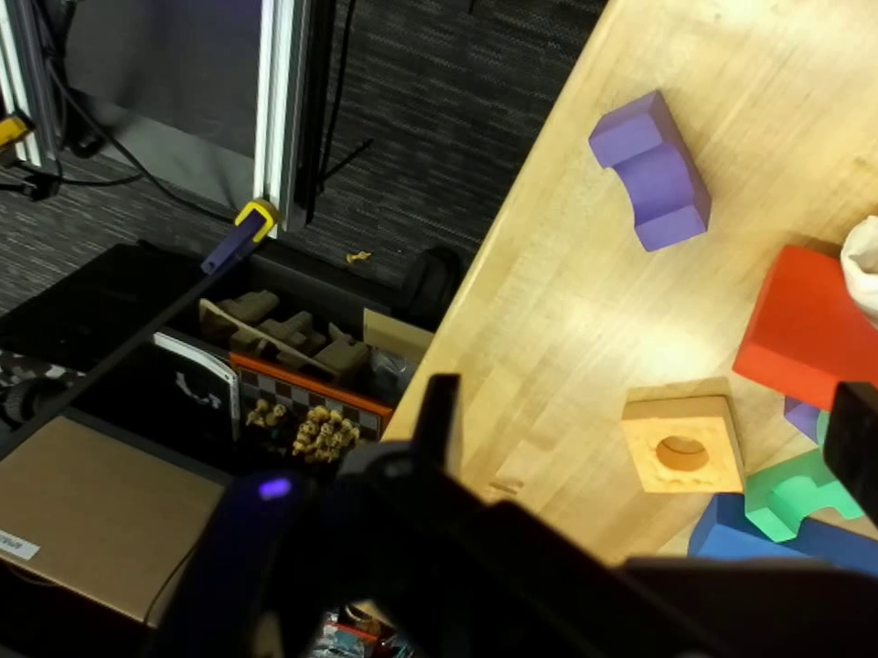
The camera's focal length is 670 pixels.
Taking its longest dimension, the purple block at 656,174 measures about 3.2 inches.
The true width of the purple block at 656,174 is 1.6 inches.
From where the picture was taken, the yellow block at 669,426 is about 19.5 inches away.
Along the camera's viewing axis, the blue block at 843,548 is 20.3 inches out.
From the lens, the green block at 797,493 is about 19.5 inches away.
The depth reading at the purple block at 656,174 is 14.9 inches.
